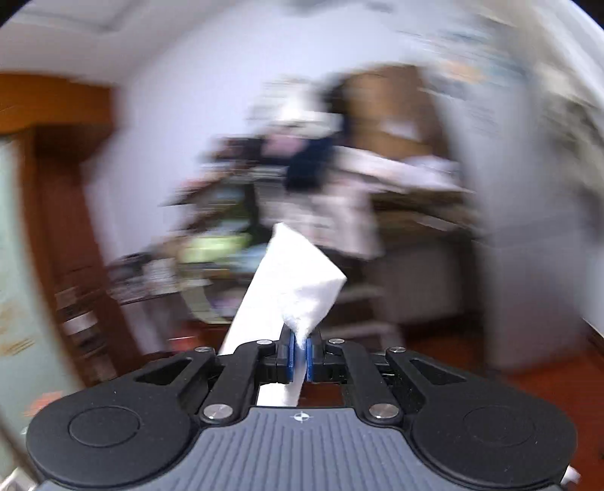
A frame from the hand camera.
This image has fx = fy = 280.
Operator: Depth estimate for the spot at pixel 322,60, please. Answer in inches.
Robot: Maybe 50.5 inches.
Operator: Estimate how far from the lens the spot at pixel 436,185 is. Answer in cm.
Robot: Its depth is about 92.9 centimetres.
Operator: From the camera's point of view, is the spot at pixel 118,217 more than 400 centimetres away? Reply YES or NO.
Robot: NO
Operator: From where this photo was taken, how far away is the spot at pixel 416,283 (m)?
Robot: Looks like 1.511 metres.
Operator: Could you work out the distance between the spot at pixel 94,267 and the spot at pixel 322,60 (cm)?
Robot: About 230.3 centimetres.
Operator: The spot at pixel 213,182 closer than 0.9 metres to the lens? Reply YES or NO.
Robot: NO
